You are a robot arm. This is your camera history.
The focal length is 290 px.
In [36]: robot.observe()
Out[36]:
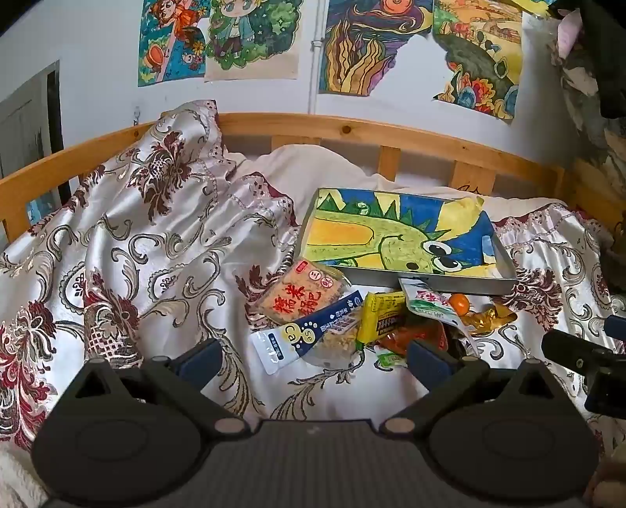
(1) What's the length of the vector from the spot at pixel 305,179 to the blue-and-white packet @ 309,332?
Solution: 15.1 inches
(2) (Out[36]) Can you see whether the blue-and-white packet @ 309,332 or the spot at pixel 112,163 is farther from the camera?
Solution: the spot at pixel 112,163
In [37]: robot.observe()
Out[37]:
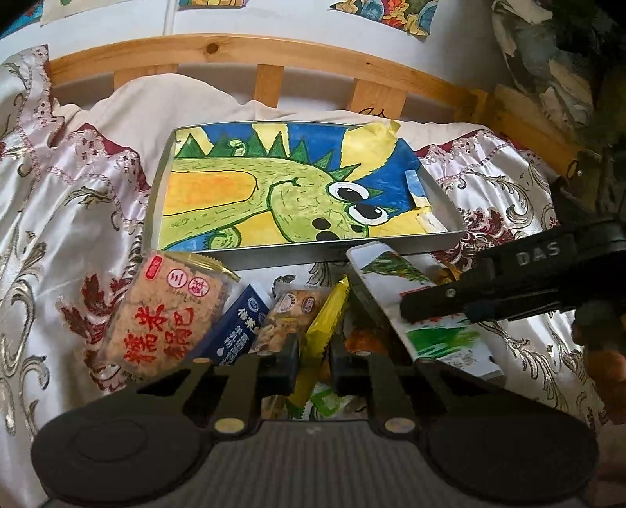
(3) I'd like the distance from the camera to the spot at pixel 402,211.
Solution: 14.3 inches
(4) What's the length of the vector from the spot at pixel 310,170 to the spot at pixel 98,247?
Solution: 11.3 inches
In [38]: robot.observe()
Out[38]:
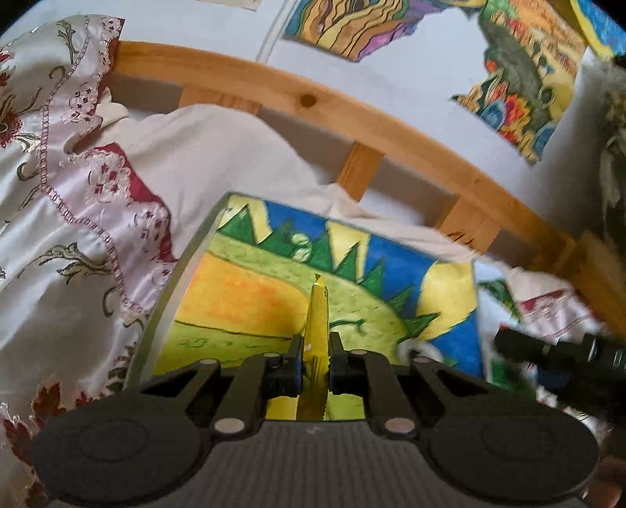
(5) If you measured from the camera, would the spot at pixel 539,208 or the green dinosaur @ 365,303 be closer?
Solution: the green dinosaur @ 365,303
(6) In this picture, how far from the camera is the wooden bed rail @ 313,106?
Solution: 13.6 inches
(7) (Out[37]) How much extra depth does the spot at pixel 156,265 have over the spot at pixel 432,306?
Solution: 1.7 inches
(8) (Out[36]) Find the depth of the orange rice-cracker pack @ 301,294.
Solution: 14.3 inches
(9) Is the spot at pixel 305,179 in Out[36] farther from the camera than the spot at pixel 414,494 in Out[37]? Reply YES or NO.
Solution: YES
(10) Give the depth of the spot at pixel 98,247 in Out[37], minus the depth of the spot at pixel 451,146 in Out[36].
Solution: -14.5 inches
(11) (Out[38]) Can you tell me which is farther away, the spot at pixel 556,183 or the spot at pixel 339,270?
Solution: the spot at pixel 556,183
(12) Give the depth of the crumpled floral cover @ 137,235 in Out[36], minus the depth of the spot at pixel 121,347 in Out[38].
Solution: 7.5 inches
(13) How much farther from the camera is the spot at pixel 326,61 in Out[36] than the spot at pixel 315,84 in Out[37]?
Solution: 4.1 inches
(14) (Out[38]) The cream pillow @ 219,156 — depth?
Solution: 12.0 inches
